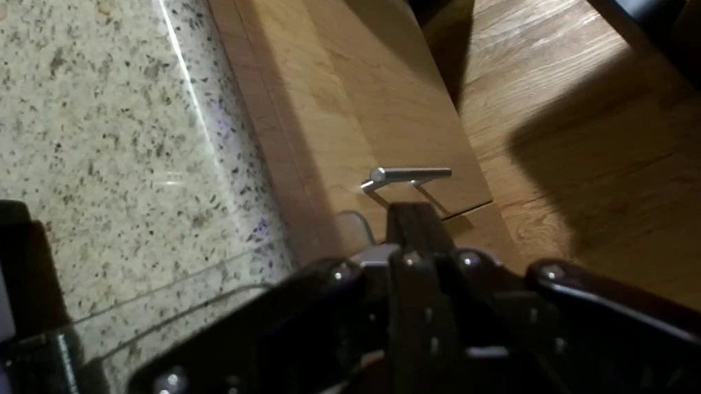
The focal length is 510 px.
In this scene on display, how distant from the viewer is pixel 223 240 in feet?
0.682

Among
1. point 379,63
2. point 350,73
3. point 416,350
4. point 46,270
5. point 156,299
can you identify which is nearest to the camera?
point 416,350

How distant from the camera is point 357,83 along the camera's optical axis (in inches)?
18.92

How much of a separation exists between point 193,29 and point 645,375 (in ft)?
0.672

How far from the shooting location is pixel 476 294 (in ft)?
0.370

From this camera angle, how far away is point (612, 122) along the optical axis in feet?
2.915

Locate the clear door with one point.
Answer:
(175, 307)

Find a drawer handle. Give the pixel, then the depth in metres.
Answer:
[410, 175], 0.419 metres

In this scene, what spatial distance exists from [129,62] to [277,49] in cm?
14.6

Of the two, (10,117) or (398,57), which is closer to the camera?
(10,117)

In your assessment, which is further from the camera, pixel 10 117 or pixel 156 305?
pixel 10 117

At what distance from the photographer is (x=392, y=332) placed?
0.311ft

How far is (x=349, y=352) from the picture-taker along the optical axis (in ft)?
0.411

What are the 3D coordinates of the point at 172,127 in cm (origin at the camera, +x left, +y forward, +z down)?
(7.8, 21.7, -3.0)

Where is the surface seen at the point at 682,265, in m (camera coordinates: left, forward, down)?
(-0.531, 0.858, 0.109)

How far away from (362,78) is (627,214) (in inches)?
24.08

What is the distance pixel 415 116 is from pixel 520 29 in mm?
445

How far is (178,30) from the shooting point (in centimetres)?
21.7

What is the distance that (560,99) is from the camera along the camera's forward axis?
921 millimetres
